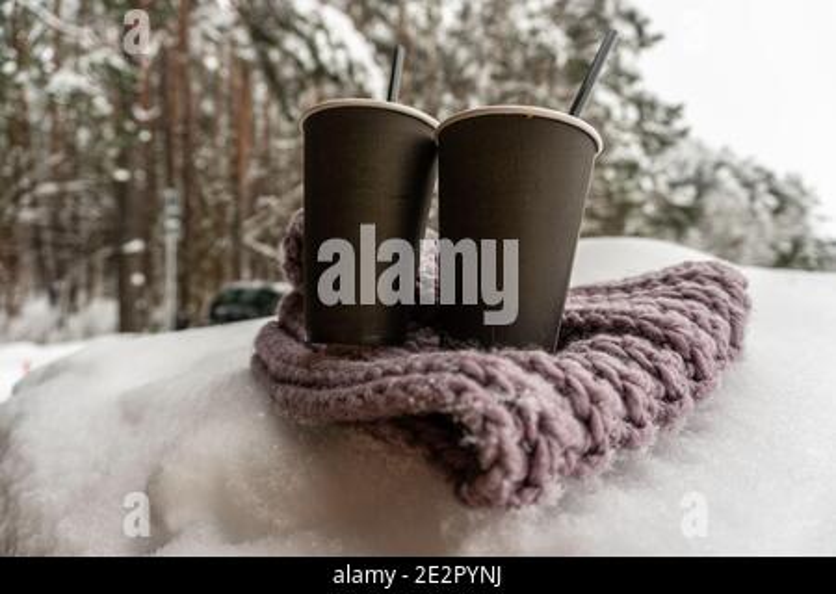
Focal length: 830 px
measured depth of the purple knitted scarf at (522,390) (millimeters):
389
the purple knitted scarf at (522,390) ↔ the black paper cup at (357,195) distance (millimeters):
151
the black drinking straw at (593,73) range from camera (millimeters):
490
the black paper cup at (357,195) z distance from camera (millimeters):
466
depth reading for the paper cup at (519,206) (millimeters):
455
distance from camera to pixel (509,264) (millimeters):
458
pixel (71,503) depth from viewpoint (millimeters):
483
